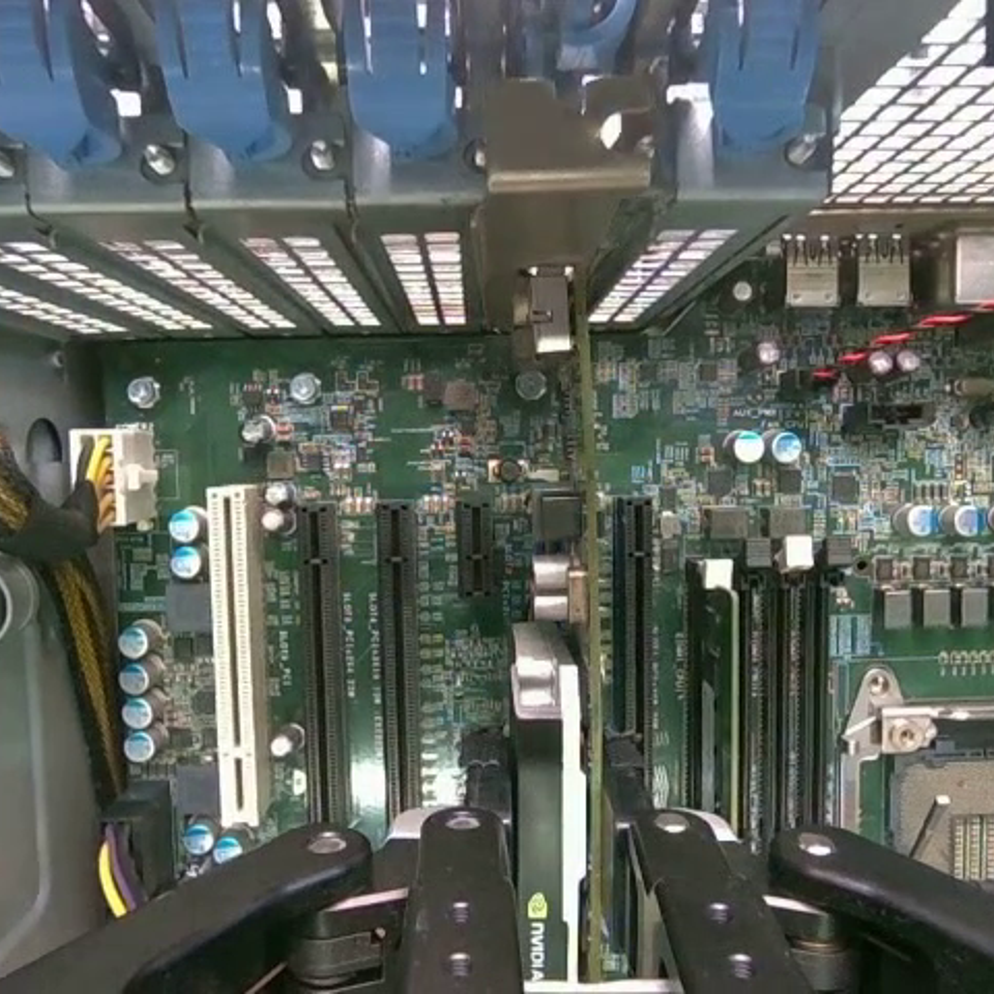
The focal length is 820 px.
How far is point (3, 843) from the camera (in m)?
0.17
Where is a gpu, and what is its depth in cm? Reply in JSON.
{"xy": [545, 707], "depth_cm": 14.0}
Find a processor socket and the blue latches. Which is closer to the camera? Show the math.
Processor socket: pixel (970, 796), depth ≈ 21.9 cm
Blue latches: pixel (402, 85), depth ≈ 8.9 cm
Compare the depths: 8.9 < 21.9
Closer to the camera: blue latches
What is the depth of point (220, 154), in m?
0.10
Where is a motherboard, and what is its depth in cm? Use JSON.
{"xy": [423, 435], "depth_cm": 21.2}
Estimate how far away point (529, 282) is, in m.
0.14
